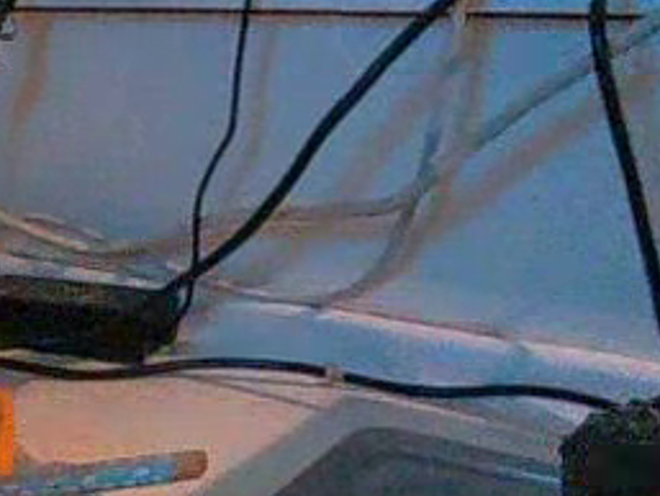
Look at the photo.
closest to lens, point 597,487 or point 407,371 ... Point 597,487.
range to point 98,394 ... 558 mm.
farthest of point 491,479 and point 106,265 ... Point 106,265.
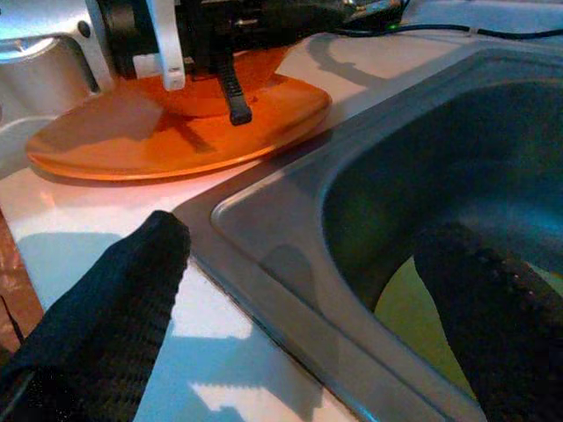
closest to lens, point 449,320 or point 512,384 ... Point 512,384.
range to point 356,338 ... 140 mm.
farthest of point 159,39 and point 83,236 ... Point 83,236.
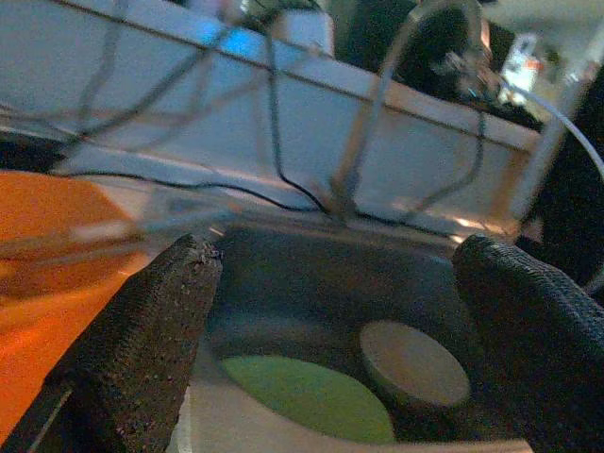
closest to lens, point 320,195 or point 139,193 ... Point 139,193.
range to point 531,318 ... 71 mm.
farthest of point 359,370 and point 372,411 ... Point 359,370.
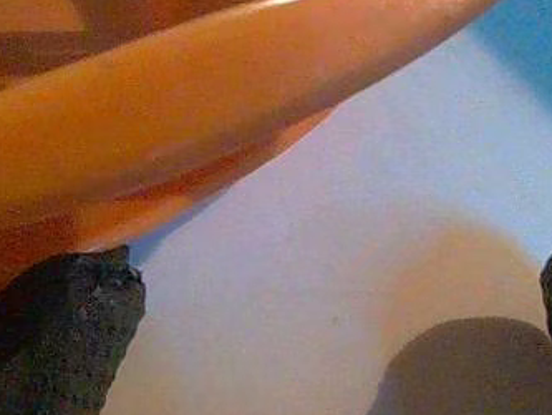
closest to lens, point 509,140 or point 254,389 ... Point 254,389.
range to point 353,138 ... 142 mm.
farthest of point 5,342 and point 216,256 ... Point 216,256.
